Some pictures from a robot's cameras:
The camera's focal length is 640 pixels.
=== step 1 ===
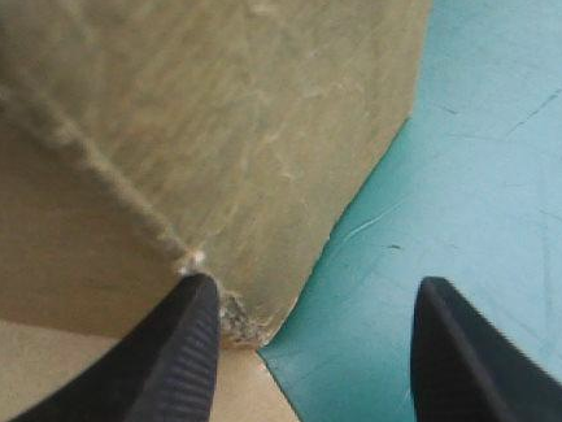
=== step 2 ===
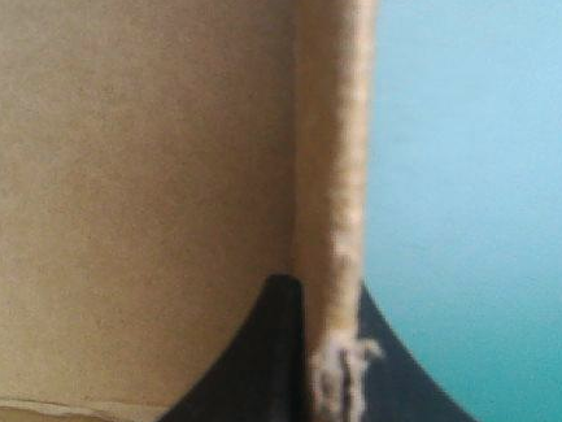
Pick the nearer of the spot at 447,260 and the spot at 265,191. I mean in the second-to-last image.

The spot at 265,191.

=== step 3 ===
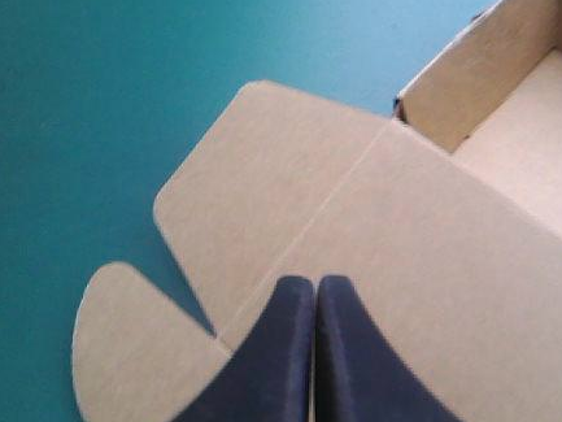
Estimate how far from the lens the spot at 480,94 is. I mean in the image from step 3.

464 millimetres.

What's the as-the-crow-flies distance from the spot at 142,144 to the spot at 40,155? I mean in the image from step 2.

27 millimetres.

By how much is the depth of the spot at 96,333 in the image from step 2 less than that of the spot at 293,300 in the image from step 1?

37 millimetres.

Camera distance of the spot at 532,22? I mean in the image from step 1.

234 millimetres.

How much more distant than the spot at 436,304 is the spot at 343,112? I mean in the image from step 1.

51 millimetres.

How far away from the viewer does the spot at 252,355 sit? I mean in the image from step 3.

91 millimetres.

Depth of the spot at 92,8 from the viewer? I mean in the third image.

580 millimetres.

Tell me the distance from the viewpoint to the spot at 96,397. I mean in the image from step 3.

428 millimetres.

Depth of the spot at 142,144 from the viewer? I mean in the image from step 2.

171 millimetres.

